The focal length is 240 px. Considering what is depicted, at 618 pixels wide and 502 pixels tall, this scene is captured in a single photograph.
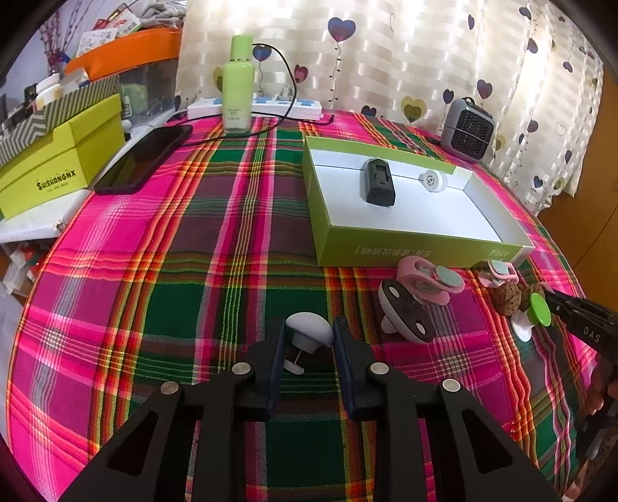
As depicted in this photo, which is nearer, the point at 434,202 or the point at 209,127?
the point at 434,202

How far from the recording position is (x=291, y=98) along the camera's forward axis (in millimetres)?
384

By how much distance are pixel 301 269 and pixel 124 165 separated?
0.26 meters

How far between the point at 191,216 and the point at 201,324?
0.324 feet

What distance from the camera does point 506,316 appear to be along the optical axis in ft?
0.49

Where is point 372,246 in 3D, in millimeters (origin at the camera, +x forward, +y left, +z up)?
(148, -41, 10)

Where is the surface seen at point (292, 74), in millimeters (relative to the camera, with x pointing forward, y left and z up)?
(428, 37, 440)

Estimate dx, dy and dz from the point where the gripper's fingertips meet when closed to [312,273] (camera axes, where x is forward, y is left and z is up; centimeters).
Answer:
(2.4, -0.3, 2.7)

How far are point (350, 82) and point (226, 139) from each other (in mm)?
364

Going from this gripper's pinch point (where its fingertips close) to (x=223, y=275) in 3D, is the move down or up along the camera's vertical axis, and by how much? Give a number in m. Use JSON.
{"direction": "up", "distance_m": 0.027}

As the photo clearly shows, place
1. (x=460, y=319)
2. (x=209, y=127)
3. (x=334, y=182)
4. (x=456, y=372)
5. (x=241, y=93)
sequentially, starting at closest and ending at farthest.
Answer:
(x=456, y=372) → (x=460, y=319) → (x=334, y=182) → (x=241, y=93) → (x=209, y=127)

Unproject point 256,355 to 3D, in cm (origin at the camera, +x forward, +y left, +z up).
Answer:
(8.1, 1.9, -3.4)

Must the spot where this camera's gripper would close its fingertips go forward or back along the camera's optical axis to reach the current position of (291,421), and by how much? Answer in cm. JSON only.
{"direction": "back", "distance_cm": 3.4}

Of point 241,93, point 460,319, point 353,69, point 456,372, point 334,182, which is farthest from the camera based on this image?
point 353,69

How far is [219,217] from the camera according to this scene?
18.0 centimetres

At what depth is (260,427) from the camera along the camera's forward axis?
9.2cm

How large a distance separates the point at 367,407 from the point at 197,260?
5.37 inches

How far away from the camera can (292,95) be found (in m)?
0.46

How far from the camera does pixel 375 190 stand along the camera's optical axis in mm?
205

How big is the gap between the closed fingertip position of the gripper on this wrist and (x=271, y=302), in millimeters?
26

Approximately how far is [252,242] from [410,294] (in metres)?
0.11

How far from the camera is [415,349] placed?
12.8 cm

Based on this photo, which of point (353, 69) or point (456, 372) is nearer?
point (456, 372)

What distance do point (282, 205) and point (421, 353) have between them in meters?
0.15

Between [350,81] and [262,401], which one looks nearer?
[262,401]

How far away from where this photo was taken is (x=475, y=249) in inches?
6.31

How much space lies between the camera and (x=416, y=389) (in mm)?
64
